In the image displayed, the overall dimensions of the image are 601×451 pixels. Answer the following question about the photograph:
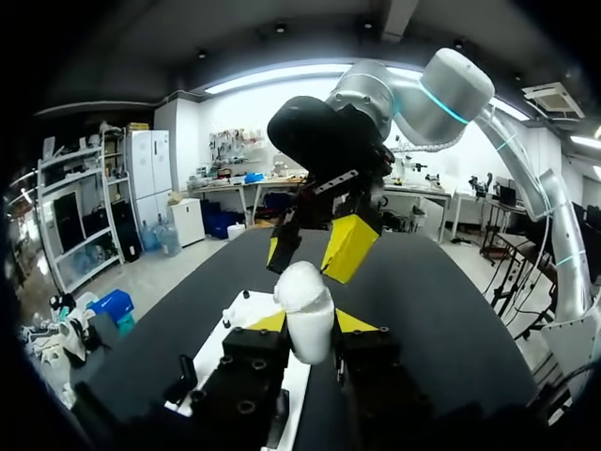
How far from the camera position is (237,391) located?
4.9 cm

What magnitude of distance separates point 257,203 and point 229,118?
1.791 meters

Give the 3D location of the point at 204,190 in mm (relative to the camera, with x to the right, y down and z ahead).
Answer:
(-1748, -738, 2744)

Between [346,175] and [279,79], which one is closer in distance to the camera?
[346,175]

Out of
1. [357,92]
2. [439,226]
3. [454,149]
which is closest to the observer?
[357,92]

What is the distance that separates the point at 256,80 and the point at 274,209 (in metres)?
2.148

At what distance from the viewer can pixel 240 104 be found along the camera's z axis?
2.781m

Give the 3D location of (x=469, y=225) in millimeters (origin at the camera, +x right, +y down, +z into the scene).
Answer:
(2816, -213, 2802)

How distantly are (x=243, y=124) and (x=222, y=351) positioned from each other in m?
3.575

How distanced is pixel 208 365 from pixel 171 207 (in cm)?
266.6

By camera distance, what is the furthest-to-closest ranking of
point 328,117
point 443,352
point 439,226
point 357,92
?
point 439,226 > point 443,352 > point 357,92 > point 328,117

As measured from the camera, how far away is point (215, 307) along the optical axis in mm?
321

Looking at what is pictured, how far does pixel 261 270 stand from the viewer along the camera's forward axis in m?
0.456

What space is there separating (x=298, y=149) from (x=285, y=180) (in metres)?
2.560

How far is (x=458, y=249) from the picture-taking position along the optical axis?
2.168m

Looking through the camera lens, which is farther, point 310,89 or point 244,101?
point 244,101

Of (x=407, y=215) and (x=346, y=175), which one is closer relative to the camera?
(x=346, y=175)

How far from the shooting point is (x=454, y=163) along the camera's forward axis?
82.86 inches

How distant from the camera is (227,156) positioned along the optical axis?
3.095 meters

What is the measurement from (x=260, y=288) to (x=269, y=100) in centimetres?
340.4

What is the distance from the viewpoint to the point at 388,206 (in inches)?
109.81

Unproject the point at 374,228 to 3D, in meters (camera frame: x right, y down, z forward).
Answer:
(0.036, -0.005, 0.117)

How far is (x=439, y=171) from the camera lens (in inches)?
97.16
